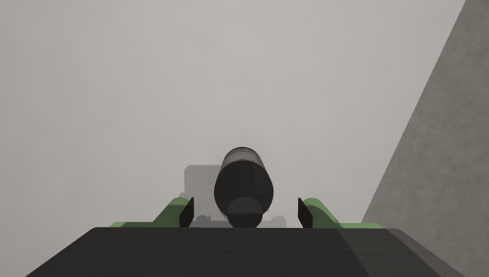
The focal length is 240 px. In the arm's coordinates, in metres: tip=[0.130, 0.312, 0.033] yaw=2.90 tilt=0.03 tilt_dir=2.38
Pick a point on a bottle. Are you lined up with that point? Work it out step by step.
Bottle: at (243, 184)
Where the gripper would land: (243, 168)
Gap right in the image ≈ 0.000 m
Gap up in the image ≈ -0.011 m
Image right, in the arm's axes = (cos(yaw), sin(yaw)) = (cos(2.90), sin(2.90)) = (-0.971, 0.239)
Image up, in the arm's axes = (-sin(yaw), cos(yaw)) = (-0.239, -0.971)
Move = gap right × image right + gap up × image up = 0.000 × (-0.971, 0.239) + (-0.011) × (-0.239, -0.971) = (0.003, 0.011) m
New position = tip + move = (0.130, 0.312) + (0.003, 0.011) = (0.133, 0.323) m
Length of the move = √(0.003² + 0.011²) = 0.011 m
Lined up (within 0.02 m)? 0.011 < 0.02, so yes
